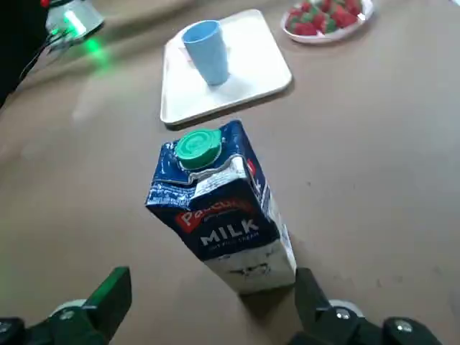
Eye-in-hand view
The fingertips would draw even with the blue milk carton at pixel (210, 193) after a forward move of 1.5 cm.
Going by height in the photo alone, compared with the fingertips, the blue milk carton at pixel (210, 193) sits higher.
